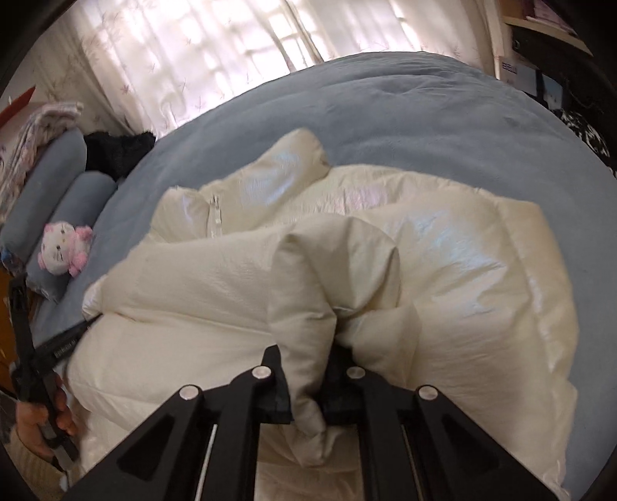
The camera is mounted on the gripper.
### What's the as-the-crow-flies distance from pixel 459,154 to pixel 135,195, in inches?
29.8

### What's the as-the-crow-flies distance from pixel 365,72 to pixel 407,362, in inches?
28.1

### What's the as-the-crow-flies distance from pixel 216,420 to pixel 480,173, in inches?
12.1

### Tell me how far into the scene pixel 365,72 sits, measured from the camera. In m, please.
0.484

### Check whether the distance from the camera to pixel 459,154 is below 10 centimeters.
No.

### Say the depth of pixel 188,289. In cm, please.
13.7

